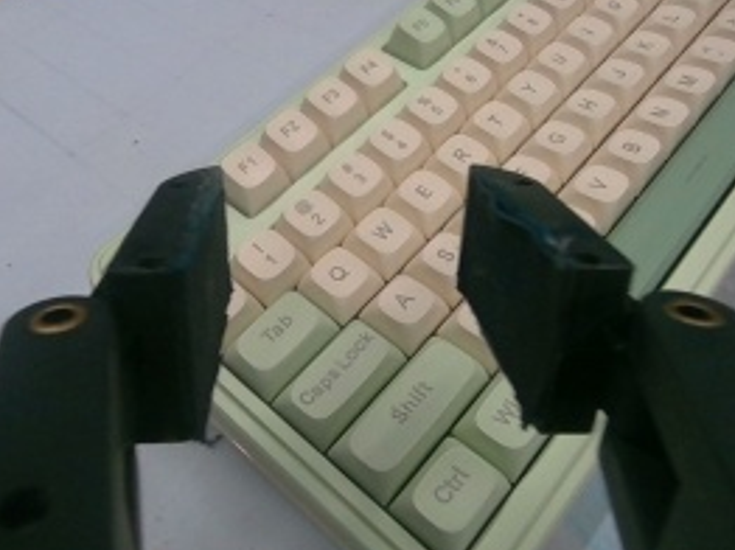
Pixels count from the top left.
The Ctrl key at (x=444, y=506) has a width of 0.7 inches.
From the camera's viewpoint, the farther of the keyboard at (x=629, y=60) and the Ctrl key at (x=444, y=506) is the keyboard.
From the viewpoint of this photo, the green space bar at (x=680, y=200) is 6.7 inches away.
